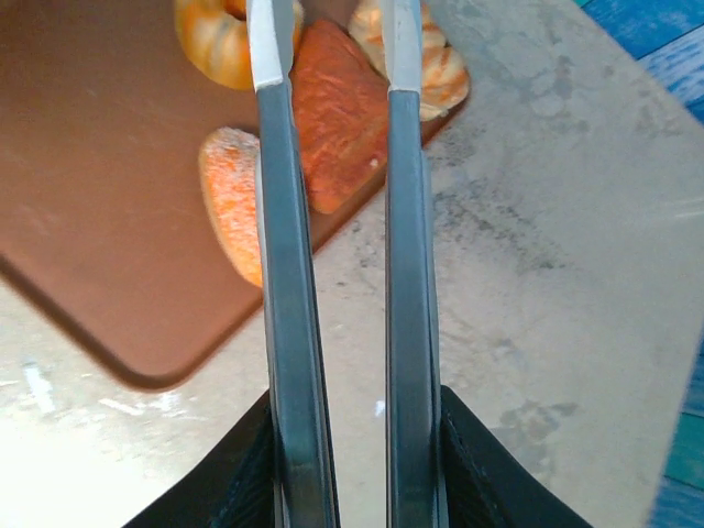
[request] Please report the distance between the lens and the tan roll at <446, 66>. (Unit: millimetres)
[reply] Its depth is about 343 mm.
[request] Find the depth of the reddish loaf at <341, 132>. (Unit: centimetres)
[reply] Around 31.0 cm.
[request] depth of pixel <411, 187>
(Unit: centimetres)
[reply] That's 8.9 cm.
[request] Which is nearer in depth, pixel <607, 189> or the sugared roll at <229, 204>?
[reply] The sugared roll at <229, 204> is nearer.
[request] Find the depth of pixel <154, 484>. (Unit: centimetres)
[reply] 29.4 cm, roughly.
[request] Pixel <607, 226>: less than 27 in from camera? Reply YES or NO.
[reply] YES.
